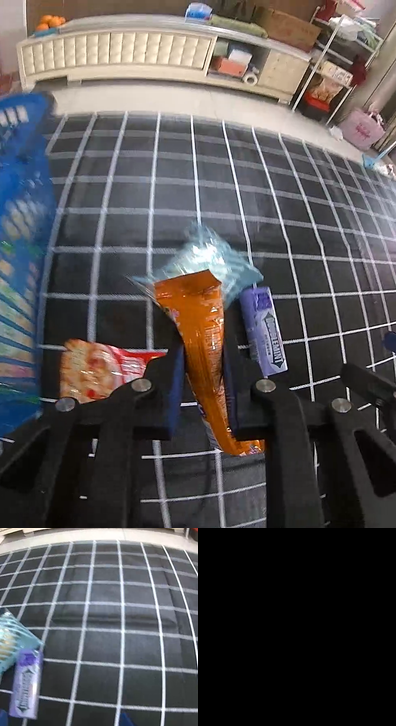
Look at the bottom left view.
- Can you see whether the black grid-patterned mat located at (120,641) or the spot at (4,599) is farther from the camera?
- The spot at (4,599).
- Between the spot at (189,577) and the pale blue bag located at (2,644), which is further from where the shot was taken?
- The spot at (189,577).
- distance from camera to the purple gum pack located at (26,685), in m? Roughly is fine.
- Approx. 0.16 metres.
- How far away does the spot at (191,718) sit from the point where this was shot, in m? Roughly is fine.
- Approx. 0.16 metres.
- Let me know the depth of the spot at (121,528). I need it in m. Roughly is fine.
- Approx. 1.28 metres.
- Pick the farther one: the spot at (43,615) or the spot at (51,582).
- The spot at (51,582).
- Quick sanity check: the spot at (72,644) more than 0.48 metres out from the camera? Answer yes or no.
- No.
